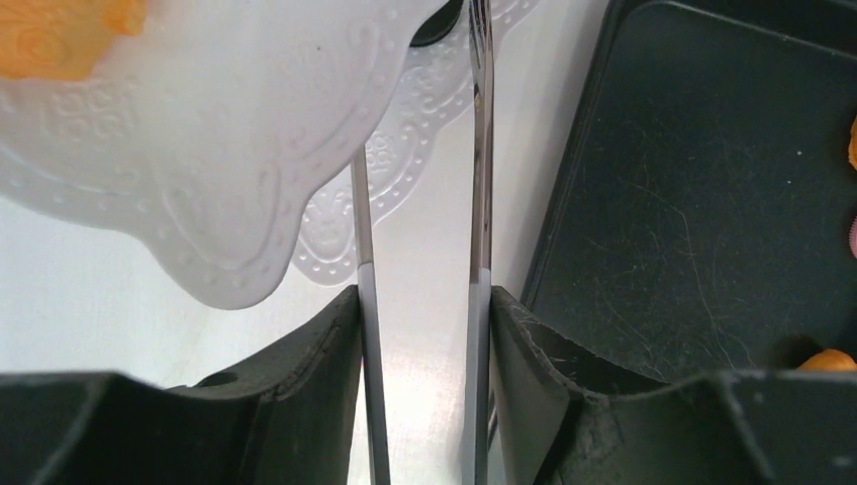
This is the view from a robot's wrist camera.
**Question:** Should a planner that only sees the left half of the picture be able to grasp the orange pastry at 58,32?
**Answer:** Yes

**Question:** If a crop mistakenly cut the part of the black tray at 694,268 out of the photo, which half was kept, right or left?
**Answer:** Left

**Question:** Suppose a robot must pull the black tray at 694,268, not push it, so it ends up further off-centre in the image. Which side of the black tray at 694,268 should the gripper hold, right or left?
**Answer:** Right

